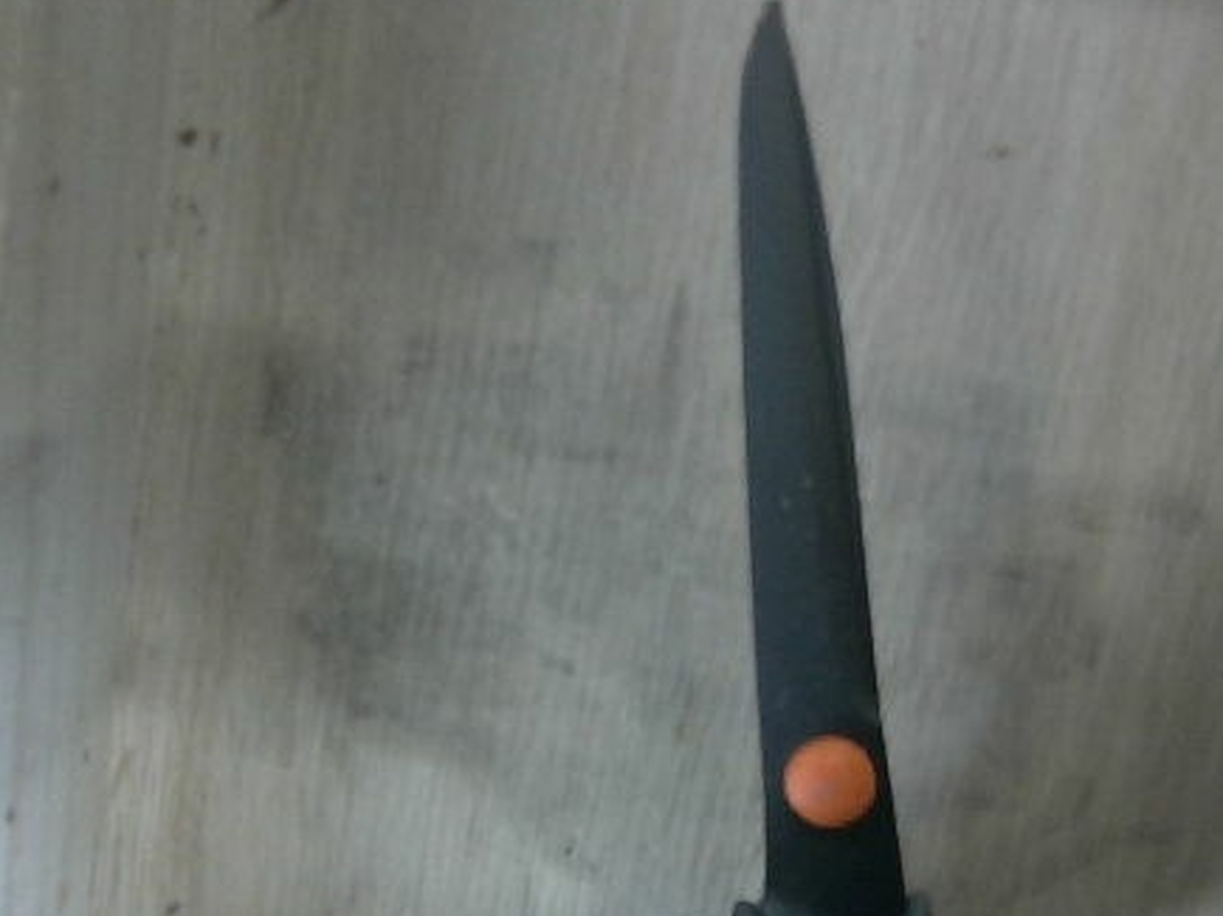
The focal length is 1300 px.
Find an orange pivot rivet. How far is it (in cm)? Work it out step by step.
Position in the image: (832, 779)
Opposite edges: (829, 734), (829, 827)
Size in the image = 827 − 734 = 93 px
Actual size ≈ 1.0 cm
Distance from the camera = focal length × actual size / size in the image = 1300 × 1.0 / 93 = 14.0 cm
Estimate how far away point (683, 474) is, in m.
0.163
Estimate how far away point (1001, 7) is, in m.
0.154
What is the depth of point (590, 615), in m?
0.166
